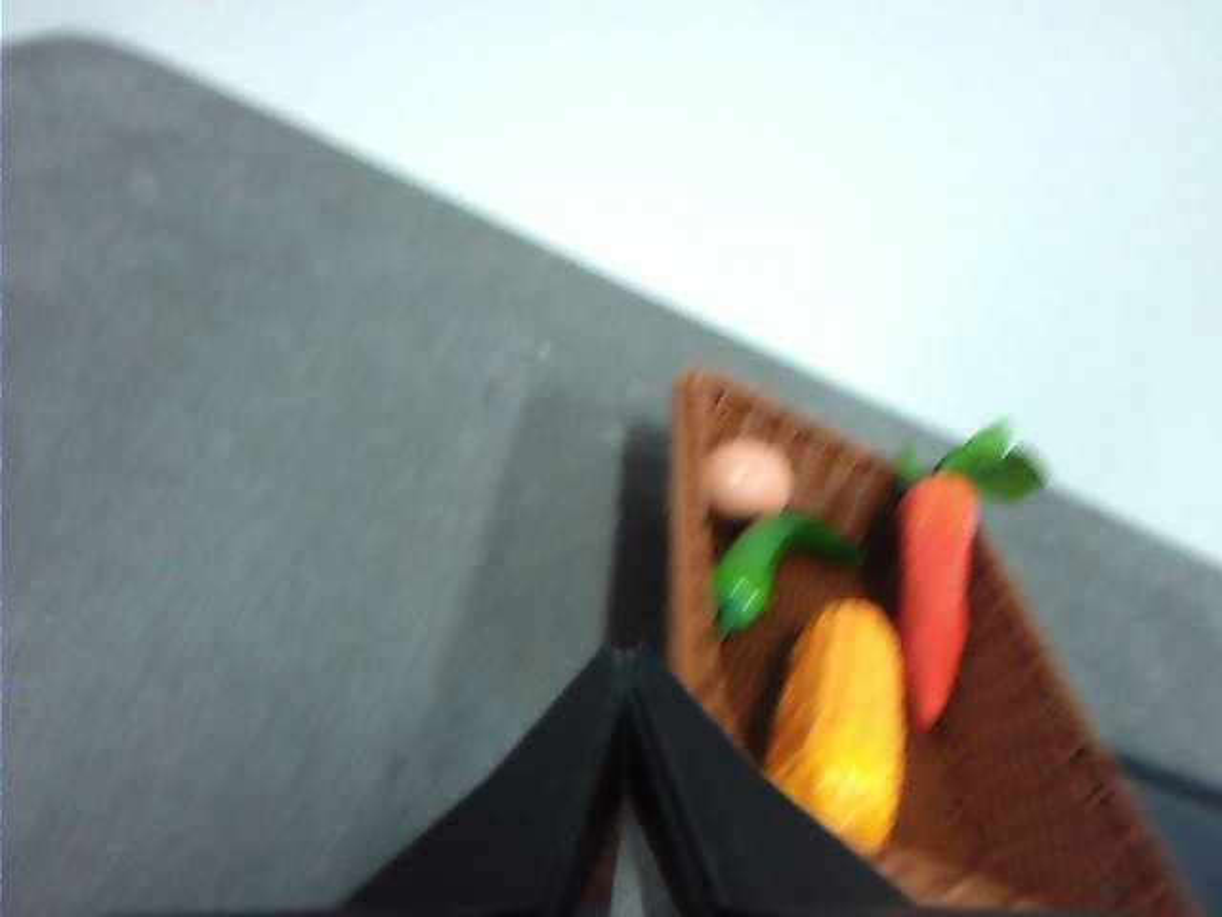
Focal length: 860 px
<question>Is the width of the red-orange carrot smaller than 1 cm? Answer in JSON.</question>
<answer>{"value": false}</answer>
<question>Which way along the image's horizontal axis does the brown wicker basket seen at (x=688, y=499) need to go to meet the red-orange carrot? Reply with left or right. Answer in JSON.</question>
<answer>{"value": "right"}</answer>
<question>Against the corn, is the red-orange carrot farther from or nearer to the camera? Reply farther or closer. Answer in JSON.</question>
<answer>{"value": "farther"}</answer>
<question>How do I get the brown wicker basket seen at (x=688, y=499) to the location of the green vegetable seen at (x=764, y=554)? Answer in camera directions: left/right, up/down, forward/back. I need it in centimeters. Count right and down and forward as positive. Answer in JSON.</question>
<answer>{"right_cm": 3.9, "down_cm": 2.8, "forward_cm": 4.3}</answer>
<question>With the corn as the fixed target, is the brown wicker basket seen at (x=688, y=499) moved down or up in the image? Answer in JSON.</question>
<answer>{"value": "down"}</answer>
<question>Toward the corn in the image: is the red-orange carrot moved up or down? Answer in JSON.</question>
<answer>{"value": "down"}</answer>
